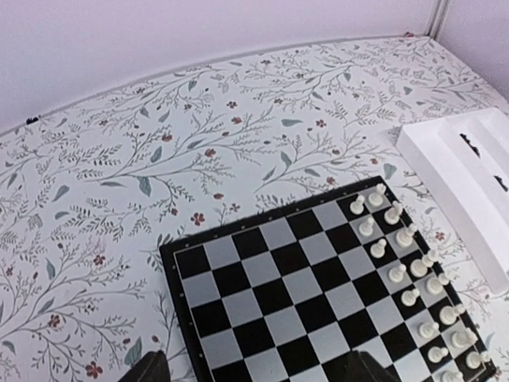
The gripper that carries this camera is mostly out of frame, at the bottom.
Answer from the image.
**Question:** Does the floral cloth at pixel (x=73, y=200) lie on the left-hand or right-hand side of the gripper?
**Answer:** Looks like left.

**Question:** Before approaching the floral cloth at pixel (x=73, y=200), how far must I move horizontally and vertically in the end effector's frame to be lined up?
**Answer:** The gripper should go 24.9 cm left and 7.1 cm down.

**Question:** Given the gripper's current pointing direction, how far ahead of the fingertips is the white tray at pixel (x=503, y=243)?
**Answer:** About 23.0 cm along the axis.

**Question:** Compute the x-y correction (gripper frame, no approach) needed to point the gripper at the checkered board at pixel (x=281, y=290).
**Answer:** Go 2.3 cm right and 11.8 cm down.

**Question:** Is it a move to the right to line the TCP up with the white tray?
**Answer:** yes

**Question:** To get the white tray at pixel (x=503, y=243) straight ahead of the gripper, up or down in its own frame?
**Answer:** In the gripper frame, pointing straight at the white tray at pixel (x=503, y=243) requires the gripper to move down.

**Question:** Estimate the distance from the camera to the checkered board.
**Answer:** Depth: 30.4 cm.

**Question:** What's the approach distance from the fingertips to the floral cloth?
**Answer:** 28.6 cm from the fingertips.

